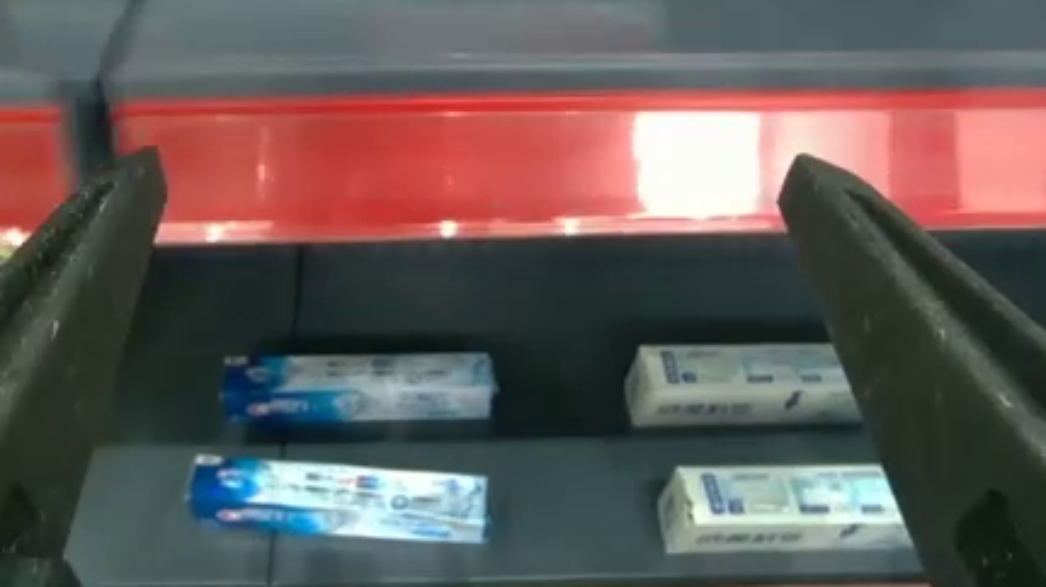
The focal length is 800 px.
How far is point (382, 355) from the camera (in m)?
0.63
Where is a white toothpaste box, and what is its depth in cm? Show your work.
Pixel: (780, 508)
Edges: (783, 466), (783, 551)
Apparent span = 551 − 466 = 85 px
True span ≈ 5.9 cm
Depth = focal length × true span ÷ apparent span = 800 × 5.9 ÷ 85 = 55.5 cm
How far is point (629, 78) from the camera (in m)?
0.22
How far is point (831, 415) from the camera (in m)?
0.62
